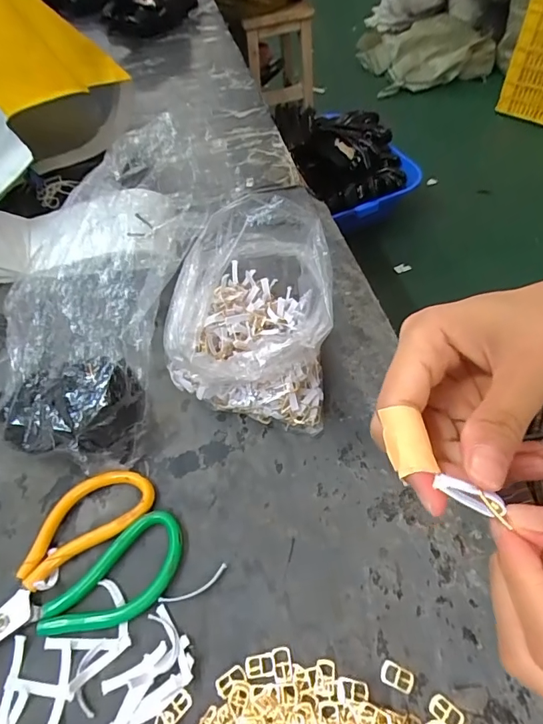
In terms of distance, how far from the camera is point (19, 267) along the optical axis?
458mm

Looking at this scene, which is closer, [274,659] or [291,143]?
[274,659]

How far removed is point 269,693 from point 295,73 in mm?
1937

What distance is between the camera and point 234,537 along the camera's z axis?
0.319m

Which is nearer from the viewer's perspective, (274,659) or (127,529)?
(274,659)

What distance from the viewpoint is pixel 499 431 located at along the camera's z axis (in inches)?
6.44

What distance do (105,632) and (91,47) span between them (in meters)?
0.603

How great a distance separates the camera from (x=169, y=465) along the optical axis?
0.356 metres

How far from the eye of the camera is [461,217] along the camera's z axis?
59.91 inches

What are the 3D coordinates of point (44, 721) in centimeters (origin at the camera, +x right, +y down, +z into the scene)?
(-13.6, 21.5, 26.7)

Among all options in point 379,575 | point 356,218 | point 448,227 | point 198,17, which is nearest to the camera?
point 379,575

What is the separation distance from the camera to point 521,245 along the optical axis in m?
1.468

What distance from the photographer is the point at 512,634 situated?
14.6cm

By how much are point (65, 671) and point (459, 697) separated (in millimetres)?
238

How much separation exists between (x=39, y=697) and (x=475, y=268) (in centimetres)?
151.0

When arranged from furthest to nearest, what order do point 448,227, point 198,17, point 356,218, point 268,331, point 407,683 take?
point 448,227, point 356,218, point 198,17, point 268,331, point 407,683

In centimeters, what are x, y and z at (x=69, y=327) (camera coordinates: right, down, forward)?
(-15.0, -2.5, 33.1)

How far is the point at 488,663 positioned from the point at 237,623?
0.153 metres

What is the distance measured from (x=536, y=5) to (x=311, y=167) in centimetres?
109.1

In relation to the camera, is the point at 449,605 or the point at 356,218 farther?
the point at 356,218

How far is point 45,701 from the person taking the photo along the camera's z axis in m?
0.272

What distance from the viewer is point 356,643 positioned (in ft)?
0.912

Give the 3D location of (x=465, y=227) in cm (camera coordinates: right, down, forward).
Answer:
(65.6, -45.7, 151.3)
